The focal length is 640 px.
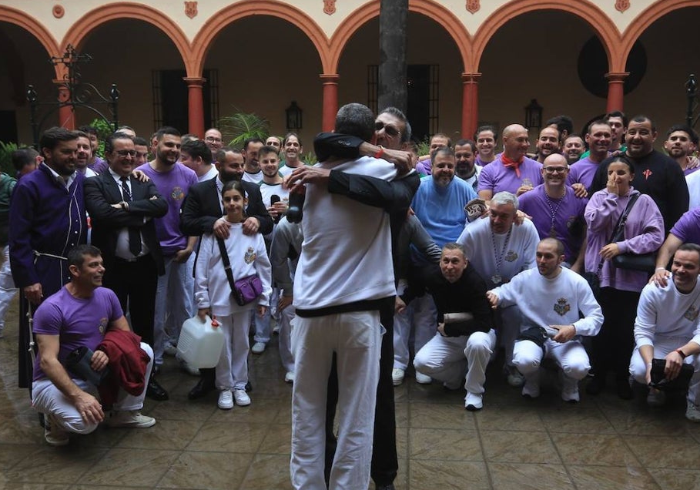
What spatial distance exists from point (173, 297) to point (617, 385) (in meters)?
3.64

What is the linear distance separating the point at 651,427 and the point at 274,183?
11.5ft

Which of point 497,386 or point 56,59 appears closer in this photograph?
point 497,386

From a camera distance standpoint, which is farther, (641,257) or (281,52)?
(281,52)

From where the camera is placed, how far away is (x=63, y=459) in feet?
12.0

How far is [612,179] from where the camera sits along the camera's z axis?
4.62 meters

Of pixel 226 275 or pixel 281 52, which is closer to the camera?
pixel 226 275

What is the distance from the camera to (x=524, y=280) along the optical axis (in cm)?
470

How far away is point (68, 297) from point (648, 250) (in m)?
3.87

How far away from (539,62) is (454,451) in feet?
43.9

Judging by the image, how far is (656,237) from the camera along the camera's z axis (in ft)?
14.9

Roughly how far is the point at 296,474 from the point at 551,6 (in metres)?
12.6

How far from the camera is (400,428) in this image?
13.6 ft

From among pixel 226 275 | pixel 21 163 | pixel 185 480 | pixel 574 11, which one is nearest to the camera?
pixel 185 480

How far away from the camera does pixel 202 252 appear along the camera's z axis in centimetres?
453

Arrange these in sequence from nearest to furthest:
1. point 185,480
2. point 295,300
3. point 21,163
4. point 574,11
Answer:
point 295,300 < point 185,480 < point 21,163 < point 574,11

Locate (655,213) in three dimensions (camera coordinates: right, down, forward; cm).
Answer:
(217, -22, 460)

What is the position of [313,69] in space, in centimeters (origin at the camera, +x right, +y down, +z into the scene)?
(-93, -437, 1598)

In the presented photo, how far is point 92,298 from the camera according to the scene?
3.90m

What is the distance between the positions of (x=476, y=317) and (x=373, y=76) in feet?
39.6

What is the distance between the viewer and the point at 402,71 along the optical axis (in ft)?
23.5

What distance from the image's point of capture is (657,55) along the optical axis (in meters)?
15.0

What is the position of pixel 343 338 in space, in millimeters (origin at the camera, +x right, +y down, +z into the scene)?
(-28, 407, 2773)
